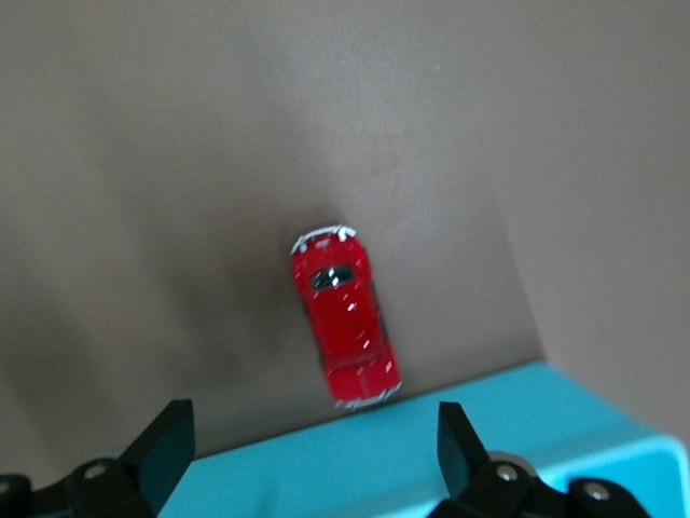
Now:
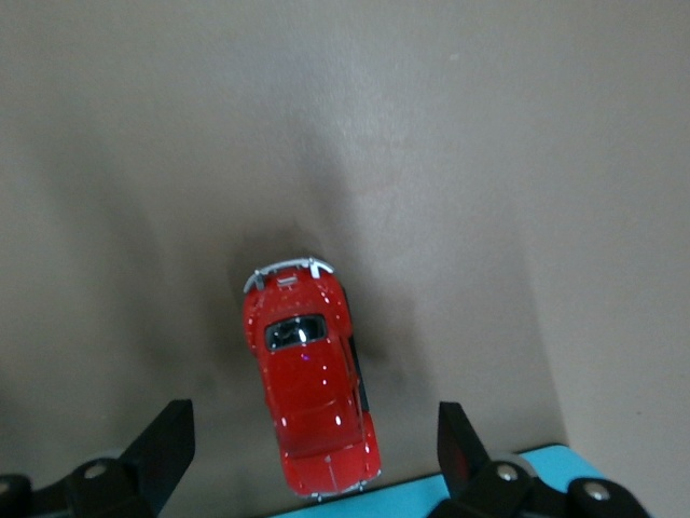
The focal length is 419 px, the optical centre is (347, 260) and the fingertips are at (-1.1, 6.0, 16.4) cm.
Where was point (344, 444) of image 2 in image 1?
[369, 356]
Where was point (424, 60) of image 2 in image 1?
[414, 72]
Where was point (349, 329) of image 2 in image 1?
[370, 276]
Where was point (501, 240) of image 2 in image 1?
[483, 204]
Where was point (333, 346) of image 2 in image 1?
[359, 289]
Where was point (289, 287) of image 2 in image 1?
[324, 247]
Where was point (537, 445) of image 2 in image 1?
[522, 360]
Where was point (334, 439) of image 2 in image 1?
[364, 356]
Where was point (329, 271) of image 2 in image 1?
[352, 235]
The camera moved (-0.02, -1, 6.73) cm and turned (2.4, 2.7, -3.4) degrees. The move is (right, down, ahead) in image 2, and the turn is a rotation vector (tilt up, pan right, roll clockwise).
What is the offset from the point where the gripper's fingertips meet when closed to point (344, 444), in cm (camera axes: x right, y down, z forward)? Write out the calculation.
In image 1: (369, 356)
Lens distortion: small
With the camera's turn undone = (369, 356) rotated by (-2.4, -2.7, 3.4) degrees = (343, 375)
Disparity in y = 375 - 444 = -69 px
Pixels from centre = 375 - 260 = 115 px
Depth = (focal length × move down - pixels from centre × move ahead) / disparity = (419 × (-1) - 115 × 6.73) / (-69) = (-419 - 773.95) / (-69) = -1192.95 / (-69) = 17.3 cm
Right of the camera = (x - centre x) × depth / focal length = (344 - 347) × 17.3 / 419 = -0.1 cm
Down from the camera = (y - centre y) × depth / focal length = (444 - 260) × 17.3 / 419 = 7.6 cm
Offset = (right, down, depth) - fingertips = (-0.1, 7.6, 17.3) - (-1.1, 6.0, 16.4) = (1.0, 1.6, 0.9) cm
Is that point where the fingertips would close? maybe
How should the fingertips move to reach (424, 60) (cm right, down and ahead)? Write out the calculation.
In image 1: (414, 72)
Lens distortion: small
With the camera's turn undone = (414, 72) rotated by (-2.4, -2.7, 3.4) degrees = (403, 97)
Disparity in y = 97 - 60 = 37 px
Pixels from centre = 97 - 260 = -163 px
Depth = (focal length × move down - pixels from centre × move ahead) / disparity = (419 × (-1) - (-163) × 6.73) / 37 = (-419 - (-1096.99)) / 37 = 677.99 / 37 = 18.3 cm
Right of the camera = (x - centre x) × depth / focal length = (424 - 347) × 18.3 / 419 = 3.4 cm
Down from the camera = (y - centre y) × depth / focal length = (60 - 260) × 18.3 / 419 = -8.7 cm
Offset = (right, down, depth) - fingertips = (3.4, -8.7, 18.3) - (-1.1, 6.0, 16.4) = (4.5, -14.7, 1.9) cm
Is that point where the fingertips would close? no
